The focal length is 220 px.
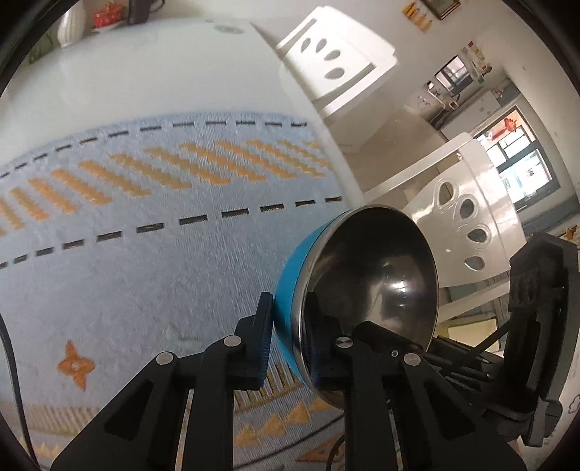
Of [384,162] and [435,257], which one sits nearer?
[435,257]

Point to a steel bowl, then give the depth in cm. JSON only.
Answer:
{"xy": [377, 275], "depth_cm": 15.6}

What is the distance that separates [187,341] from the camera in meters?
0.148

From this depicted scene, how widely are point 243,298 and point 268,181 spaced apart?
12.5cm

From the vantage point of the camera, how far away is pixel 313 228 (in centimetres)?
23.2

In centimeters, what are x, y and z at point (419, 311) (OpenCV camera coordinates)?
(9.7, 5.1, 13.9)

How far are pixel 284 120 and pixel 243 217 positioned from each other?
17.0 cm

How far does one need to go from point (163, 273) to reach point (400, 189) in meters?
0.504

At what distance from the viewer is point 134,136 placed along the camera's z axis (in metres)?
0.182

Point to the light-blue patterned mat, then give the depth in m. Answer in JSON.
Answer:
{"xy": [145, 261], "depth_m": 0.154}

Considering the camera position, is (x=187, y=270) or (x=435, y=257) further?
(x=435, y=257)

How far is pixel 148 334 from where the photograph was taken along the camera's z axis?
0.446ft

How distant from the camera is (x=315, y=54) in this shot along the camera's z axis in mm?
411

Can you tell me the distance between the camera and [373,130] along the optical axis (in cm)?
133.6

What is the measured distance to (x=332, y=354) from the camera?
0.073m

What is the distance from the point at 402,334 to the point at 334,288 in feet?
0.215

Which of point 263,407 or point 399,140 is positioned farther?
point 399,140

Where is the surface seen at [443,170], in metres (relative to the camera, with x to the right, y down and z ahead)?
(0.353, -0.161, 0.396)

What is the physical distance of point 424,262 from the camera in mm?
137
